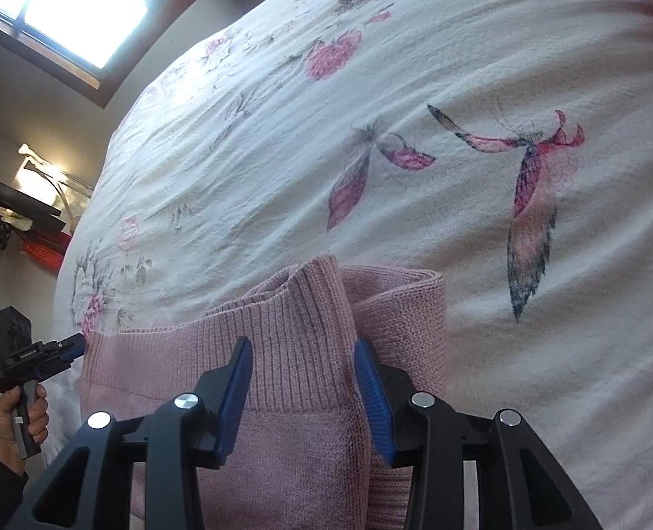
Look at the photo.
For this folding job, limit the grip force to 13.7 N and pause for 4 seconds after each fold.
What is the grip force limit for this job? 13.7 N
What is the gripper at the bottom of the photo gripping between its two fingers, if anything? Nothing, its fingers are open
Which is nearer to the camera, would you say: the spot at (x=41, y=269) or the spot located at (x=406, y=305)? The spot located at (x=406, y=305).
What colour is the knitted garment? The knitted garment is dusty pink.
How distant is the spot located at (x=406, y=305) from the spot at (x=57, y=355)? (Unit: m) Around 0.488 m.
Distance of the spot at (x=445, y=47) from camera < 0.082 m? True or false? False.
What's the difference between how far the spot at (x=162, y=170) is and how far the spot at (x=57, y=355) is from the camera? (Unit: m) Around 0.160 m.
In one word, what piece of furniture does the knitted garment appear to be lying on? Bed
